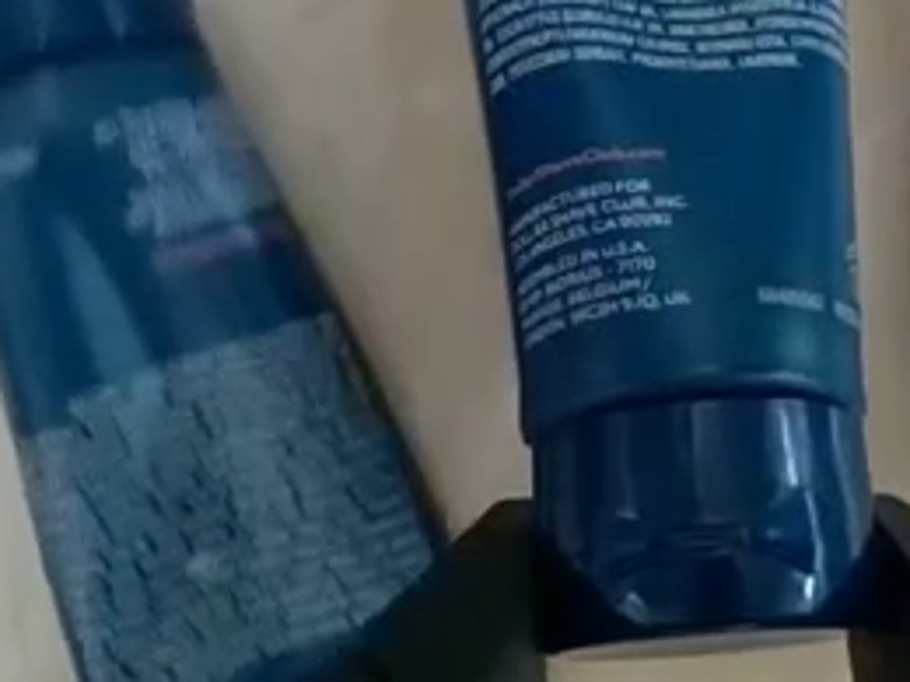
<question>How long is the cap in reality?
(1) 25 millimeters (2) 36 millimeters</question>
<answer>1</answer>
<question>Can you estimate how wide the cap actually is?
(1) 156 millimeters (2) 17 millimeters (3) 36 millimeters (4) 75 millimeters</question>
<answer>2</answer>
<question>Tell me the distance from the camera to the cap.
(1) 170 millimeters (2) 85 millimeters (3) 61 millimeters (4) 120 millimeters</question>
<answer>2</answer>
